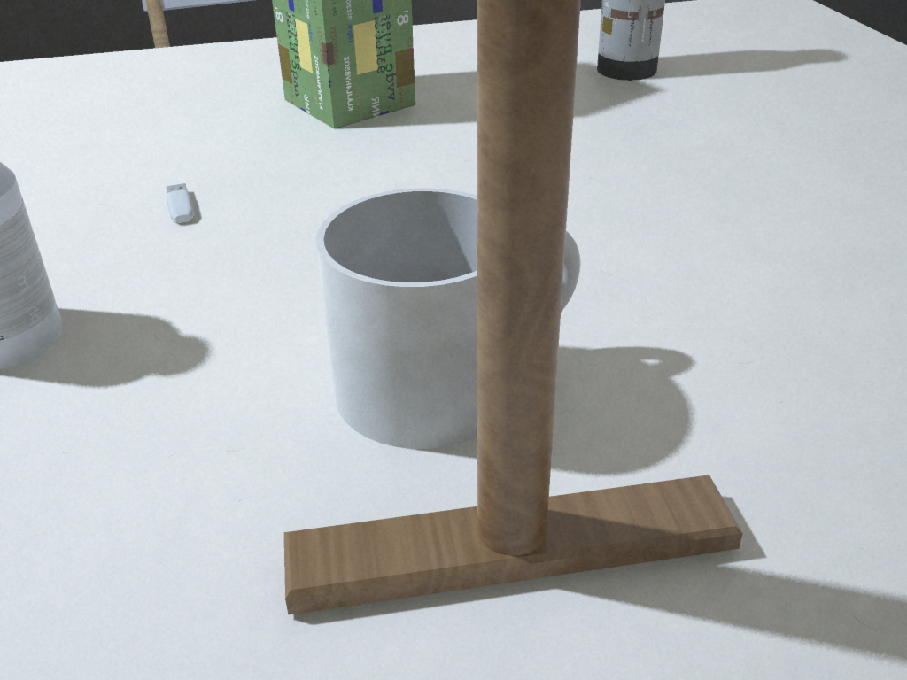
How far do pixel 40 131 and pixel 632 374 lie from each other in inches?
18.86

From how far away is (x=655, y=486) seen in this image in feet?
1.108

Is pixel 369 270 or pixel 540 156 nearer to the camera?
pixel 540 156

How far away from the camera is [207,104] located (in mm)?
692

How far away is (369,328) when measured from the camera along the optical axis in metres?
0.344

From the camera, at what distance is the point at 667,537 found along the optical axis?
318 millimetres

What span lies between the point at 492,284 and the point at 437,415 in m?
0.123

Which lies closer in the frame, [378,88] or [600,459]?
[600,459]

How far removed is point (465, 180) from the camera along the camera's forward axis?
1.898 ft

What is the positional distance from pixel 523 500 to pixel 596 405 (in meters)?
0.109

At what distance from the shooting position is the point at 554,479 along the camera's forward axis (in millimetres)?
359

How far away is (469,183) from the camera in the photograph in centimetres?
57.4

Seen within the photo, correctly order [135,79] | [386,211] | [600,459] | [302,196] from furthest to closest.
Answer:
[135,79] → [302,196] → [386,211] → [600,459]

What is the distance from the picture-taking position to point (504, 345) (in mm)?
261

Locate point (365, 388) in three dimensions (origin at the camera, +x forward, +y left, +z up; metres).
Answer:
(0.364, 0.035, -0.019)

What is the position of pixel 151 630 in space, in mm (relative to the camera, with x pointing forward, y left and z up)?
(303, 101, -97)

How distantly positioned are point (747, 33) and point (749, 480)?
58.2 centimetres

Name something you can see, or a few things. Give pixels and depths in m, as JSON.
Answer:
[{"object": "mug", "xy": [407, 327], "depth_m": 0.339}]
